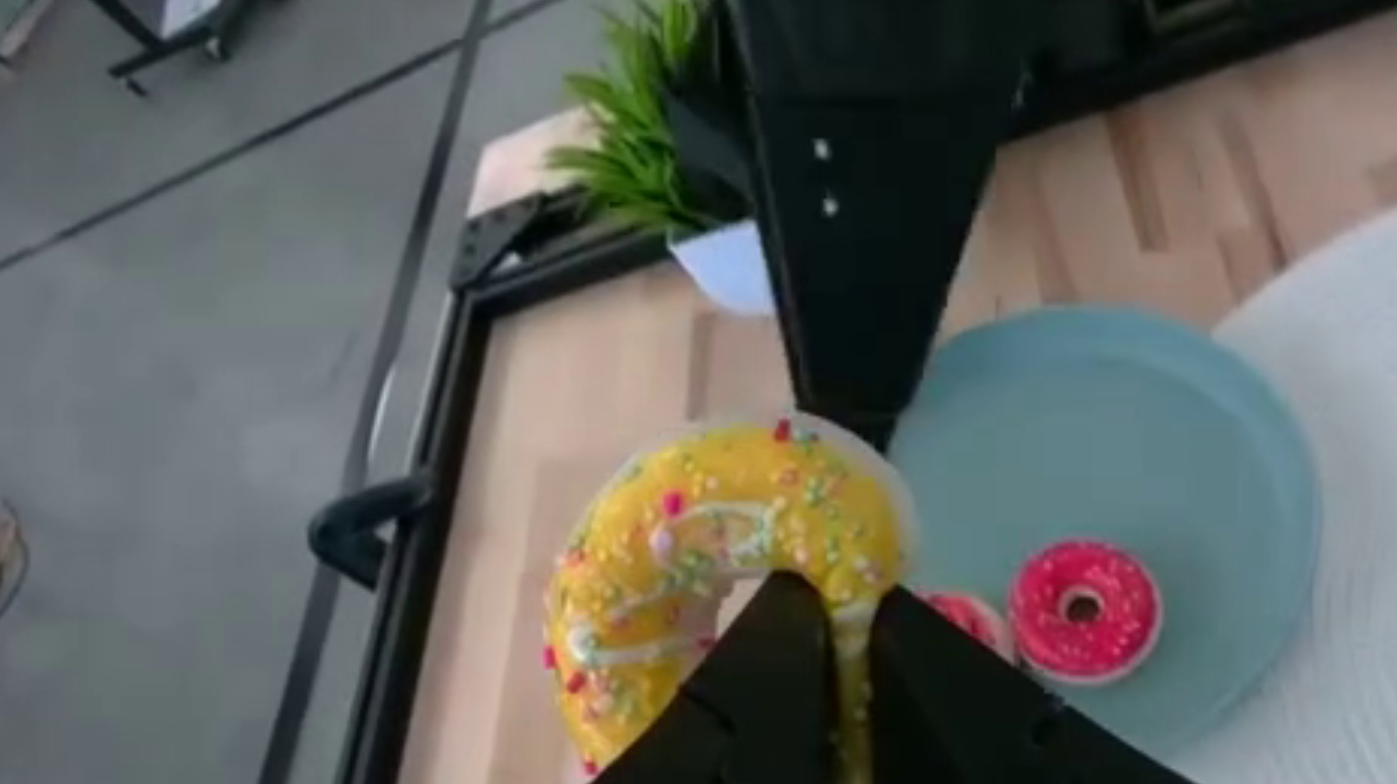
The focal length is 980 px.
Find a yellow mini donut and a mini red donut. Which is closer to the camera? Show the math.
Yellow mini donut: at (758, 499), depth ≈ 10.4 cm
Mini red donut: at (1087, 607), depth ≈ 33.1 cm
Depths: 10.4 < 33.1
Closer to the camera: yellow mini donut
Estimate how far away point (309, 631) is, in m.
1.805
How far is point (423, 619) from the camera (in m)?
0.478
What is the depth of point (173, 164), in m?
3.183
